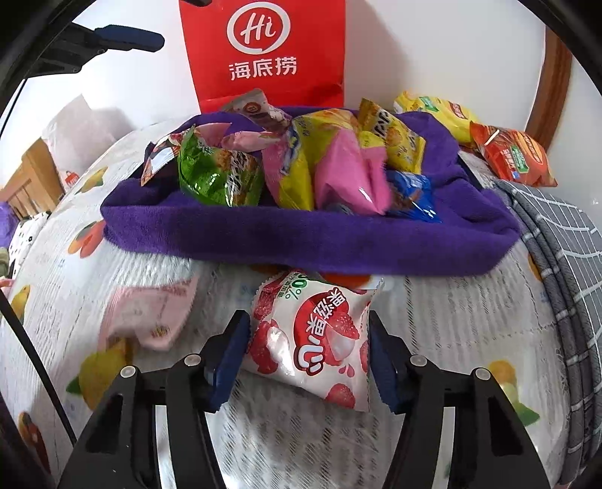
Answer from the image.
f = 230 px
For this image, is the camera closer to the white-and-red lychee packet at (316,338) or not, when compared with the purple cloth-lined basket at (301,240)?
yep
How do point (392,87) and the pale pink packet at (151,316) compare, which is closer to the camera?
The pale pink packet at (151,316), it seems.
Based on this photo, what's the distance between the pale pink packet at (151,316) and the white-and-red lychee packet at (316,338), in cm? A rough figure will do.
Somewhere around 9 centimetres.
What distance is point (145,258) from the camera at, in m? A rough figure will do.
Around 0.15 metres.
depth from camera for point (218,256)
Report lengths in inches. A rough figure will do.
Close to 5 inches.
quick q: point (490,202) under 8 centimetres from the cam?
nope
